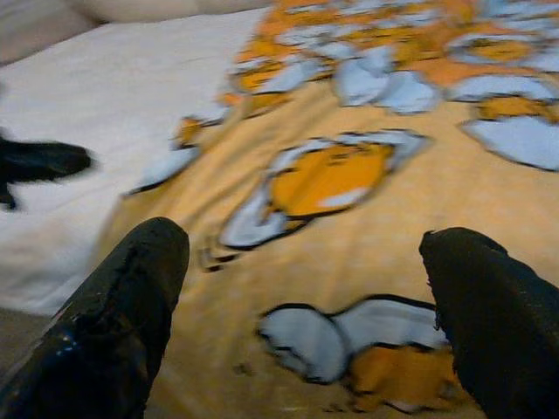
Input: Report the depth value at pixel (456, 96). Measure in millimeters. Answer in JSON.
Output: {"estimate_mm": 460}
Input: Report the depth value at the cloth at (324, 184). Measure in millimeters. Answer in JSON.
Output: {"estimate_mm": 385}
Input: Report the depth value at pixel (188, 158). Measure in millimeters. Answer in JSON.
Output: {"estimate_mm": 449}
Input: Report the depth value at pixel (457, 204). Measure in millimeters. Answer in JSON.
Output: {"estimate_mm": 335}
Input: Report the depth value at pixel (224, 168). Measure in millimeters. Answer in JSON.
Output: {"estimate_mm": 424}
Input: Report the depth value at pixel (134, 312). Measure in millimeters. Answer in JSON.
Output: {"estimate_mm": 67}
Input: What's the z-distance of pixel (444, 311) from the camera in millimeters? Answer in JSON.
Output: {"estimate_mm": 93}
